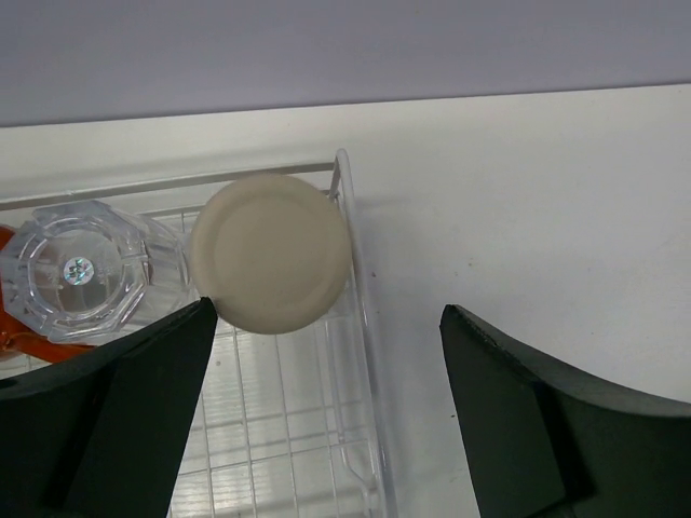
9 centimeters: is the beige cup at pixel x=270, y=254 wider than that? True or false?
false

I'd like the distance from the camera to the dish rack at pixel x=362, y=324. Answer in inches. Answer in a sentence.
Looking through the camera, the dish rack at pixel x=362, y=324 is about 13.2 inches away.

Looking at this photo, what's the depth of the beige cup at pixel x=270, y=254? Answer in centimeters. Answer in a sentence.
The estimated depth of the beige cup at pixel x=270, y=254 from the camera is 15.8 centimeters.

